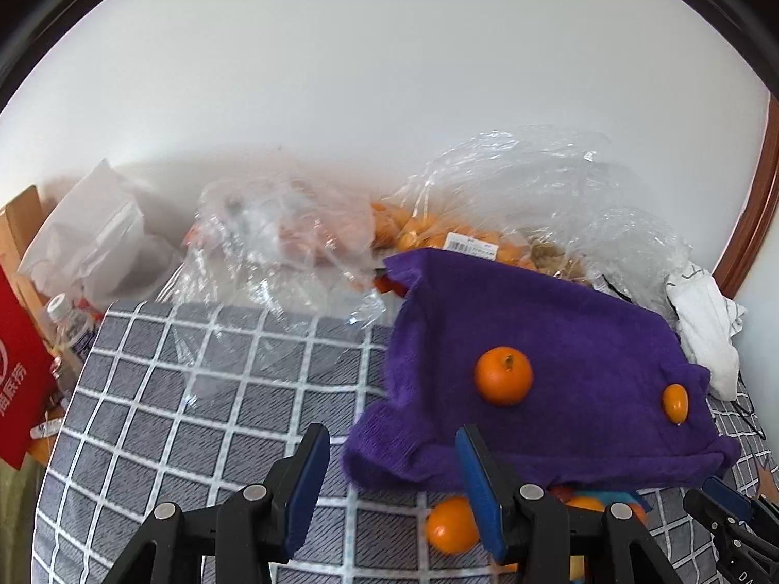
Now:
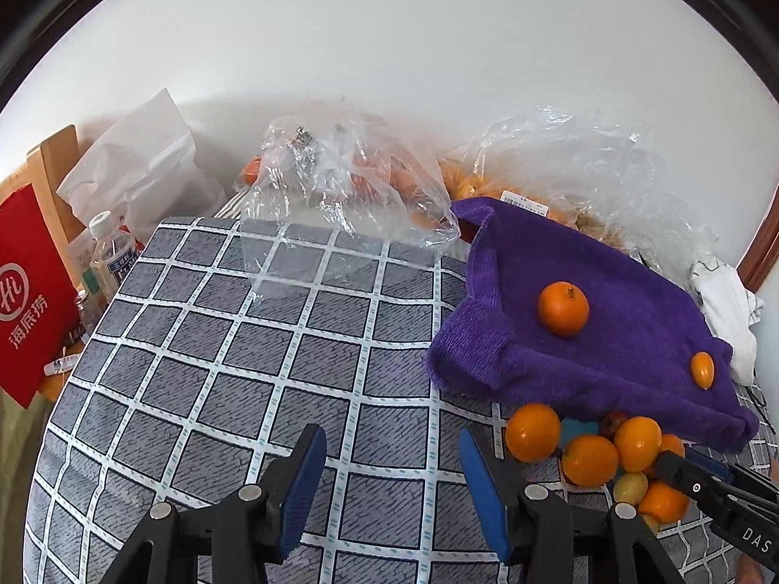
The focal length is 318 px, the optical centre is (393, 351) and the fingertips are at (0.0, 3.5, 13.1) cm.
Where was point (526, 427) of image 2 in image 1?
[444, 524]
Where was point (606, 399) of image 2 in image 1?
[543, 480]
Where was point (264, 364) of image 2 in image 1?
[200, 465]
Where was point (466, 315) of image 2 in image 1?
[372, 423]
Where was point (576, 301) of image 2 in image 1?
[515, 369]
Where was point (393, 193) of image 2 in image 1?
[325, 256]
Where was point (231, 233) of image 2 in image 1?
[169, 321]
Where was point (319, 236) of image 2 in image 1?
[248, 320]
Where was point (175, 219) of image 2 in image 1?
[122, 303]
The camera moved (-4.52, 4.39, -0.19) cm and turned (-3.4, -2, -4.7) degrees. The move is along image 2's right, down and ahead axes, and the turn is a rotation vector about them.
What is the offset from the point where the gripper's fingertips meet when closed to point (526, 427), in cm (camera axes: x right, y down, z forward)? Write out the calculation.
Match in image 1: (444, 524)
Lens distortion: too large to triangulate
Depth: about 15.0 cm
Right of the camera: about 6.9 cm
Down from the camera: about 3.9 cm
Offset = (right, down, depth) - fingertips = (6.9, 3.9, 15.0) - (0.0, 3.5, 13.1) = (6.9, 0.4, 1.9) cm
Would the fingertips close on that exact spot? no
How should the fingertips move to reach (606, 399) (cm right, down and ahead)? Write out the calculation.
Match in image 1: (543, 480)
Lens distortion: too large to triangulate
Depth: about 16.6 cm
Right of the camera: about 13.4 cm
Down from the camera: about 3.1 cm
Offset = (right, down, depth) - fingertips = (13.4, 3.1, 16.6) - (0.0, 3.5, 13.1) = (13.4, -0.4, 3.5) cm
Would the fingertips close on that exact spot? no
